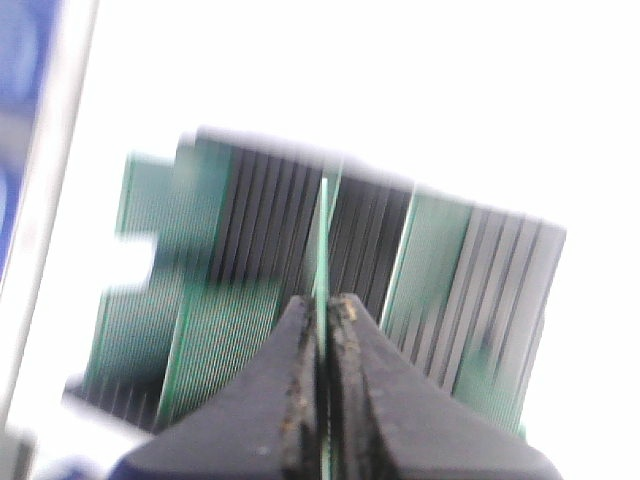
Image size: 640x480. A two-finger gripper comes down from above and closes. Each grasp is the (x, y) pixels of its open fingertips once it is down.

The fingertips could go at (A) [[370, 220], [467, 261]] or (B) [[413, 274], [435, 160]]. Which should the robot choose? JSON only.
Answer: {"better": "A", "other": "finger_hits_object"}

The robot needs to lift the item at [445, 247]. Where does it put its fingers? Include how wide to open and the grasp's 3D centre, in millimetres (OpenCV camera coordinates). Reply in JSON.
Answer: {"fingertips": [[362, 223], [472, 283]], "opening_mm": 65, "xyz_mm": [50, 18, 260]}

